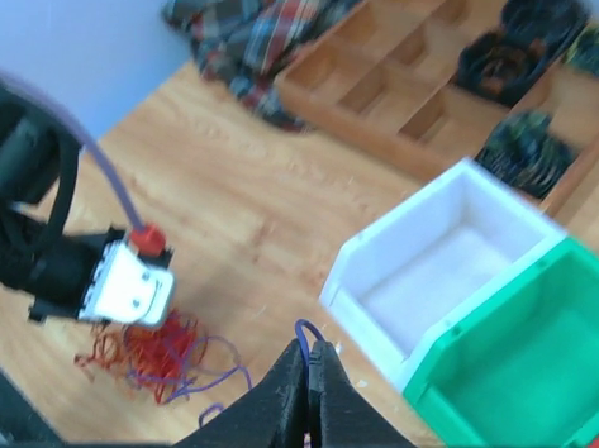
Question: Getting the white bin at pixel (460, 238) to the plaid cloth at pixel (247, 20) means moving it which way on screen, right or left?
Answer: left

Question: To bring the white bin at pixel (460, 238) to the wooden divided box at pixel (367, 86), should the robot move it toward the left or the right side of the image?
Answer: left

Question: In the displayed image, does the white bin at pixel (460, 238) lie down or up relative to the wooden divided box at pixel (367, 86)?
Answer: down

Question: To head to the plaid cloth at pixel (247, 20), should the white bin at pixel (460, 238) move down or up in the image?
Answer: up

